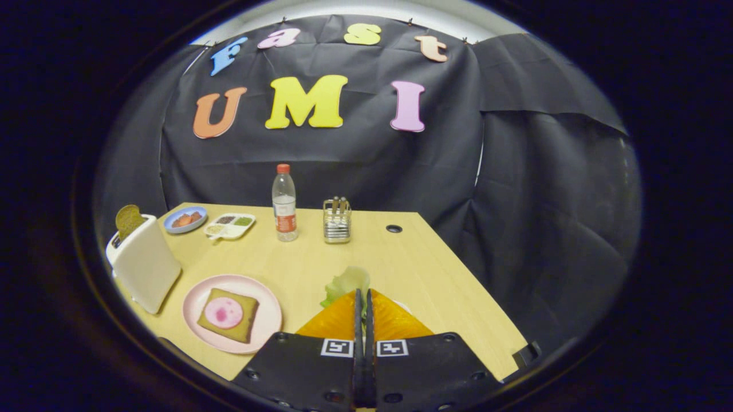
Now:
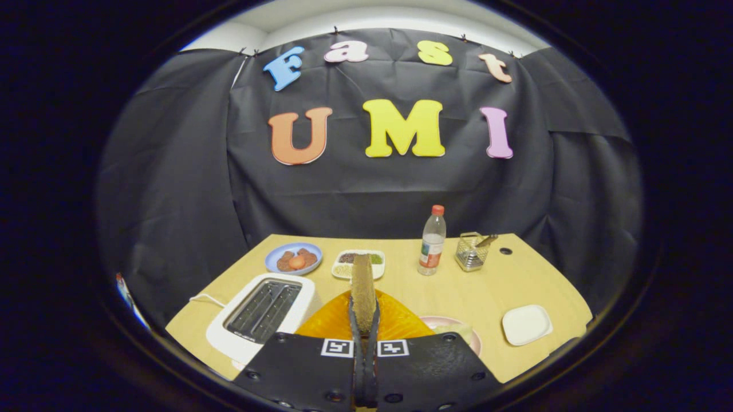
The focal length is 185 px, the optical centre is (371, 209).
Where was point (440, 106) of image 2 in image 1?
[345, 80]
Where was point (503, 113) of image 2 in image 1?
[419, 88]
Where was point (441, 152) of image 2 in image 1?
[338, 123]
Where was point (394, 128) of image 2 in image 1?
[294, 101]
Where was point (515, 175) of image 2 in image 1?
[430, 153]
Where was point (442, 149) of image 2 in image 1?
[340, 120]
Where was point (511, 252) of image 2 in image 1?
[400, 230]
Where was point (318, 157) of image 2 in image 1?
[225, 130]
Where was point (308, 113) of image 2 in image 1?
[227, 93]
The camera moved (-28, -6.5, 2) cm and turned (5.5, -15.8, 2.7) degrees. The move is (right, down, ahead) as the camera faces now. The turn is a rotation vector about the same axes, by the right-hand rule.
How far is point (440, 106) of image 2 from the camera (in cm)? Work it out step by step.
Match in image 1: (345, 80)
Lens distortion: too large to triangulate
Depth ≈ 68.7 cm
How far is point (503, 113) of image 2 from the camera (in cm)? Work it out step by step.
Match in image 1: (419, 88)
Lens distortion: too large to triangulate
Depth ≈ 63.6 cm
